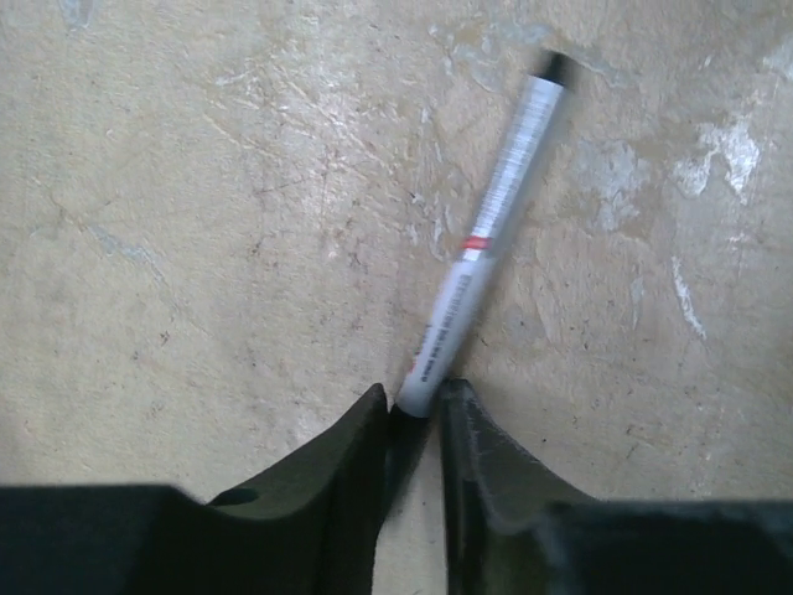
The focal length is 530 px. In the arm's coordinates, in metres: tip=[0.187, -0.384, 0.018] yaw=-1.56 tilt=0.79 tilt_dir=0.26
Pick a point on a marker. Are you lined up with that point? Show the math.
Marker: at (487, 244)
Going straight down, the gripper lands at: (427, 385)
Gap right in the picture ≈ 0.017 m
Gap up in the picture ≈ 0.041 m
Picture right, in the arm's axes = (cos(yaw), sin(yaw)) = (cos(-1.56), sin(-1.56)) = (0.011, -1.000)
Picture up, in the arm's axes = (-sin(yaw), cos(yaw)) = (1.000, 0.011)
Move = gap right * picture right + gap up * picture up = 0.017 * (0.011, -1.000) + 0.041 * (1.000, 0.011) = (0.041, -0.017) m
New position = tip + move = (0.187, -0.384) + (0.041, -0.017) = (0.228, -0.401) m
Length of the move = sqrt(0.041^2 + (-0.017)^2) = 0.044 m
Lined up (within 0.02 m)? 0.044 >= 0.02, so no
